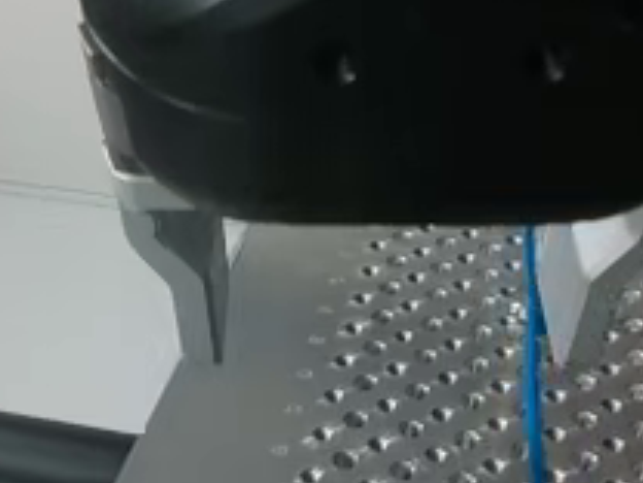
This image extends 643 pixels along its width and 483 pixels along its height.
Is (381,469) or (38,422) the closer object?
(381,469)

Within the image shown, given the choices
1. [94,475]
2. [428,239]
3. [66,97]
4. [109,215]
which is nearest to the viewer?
[94,475]

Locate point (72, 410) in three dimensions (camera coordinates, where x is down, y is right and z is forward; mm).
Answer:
(232, -343, 1285)

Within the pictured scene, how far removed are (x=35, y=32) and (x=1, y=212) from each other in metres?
0.34

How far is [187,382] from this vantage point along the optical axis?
0.35 meters

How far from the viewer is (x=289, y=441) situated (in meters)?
0.33

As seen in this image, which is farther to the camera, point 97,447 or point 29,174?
point 29,174

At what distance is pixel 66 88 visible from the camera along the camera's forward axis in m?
1.55

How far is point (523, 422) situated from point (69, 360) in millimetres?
1126

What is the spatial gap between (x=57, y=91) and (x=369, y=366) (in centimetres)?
132.1

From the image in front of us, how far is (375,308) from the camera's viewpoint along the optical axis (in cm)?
38.7

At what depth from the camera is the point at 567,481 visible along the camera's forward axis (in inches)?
12.39

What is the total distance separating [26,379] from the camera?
1.33 m

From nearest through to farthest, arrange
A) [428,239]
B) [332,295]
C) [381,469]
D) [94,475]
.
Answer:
[381,469] < [94,475] < [332,295] < [428,239]

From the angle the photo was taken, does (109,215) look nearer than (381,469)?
No

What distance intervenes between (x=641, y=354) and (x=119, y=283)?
1224 millimetres

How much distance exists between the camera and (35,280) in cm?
151.0

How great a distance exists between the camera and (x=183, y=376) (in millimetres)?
350

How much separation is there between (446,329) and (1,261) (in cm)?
129.9

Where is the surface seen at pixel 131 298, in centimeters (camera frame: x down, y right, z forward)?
(9.1, -30.1, 148.0)

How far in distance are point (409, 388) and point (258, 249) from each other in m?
0.11

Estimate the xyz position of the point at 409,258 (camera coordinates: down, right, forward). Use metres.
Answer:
(0.008, 0.039, 0.417)

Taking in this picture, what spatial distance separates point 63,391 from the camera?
1309mm
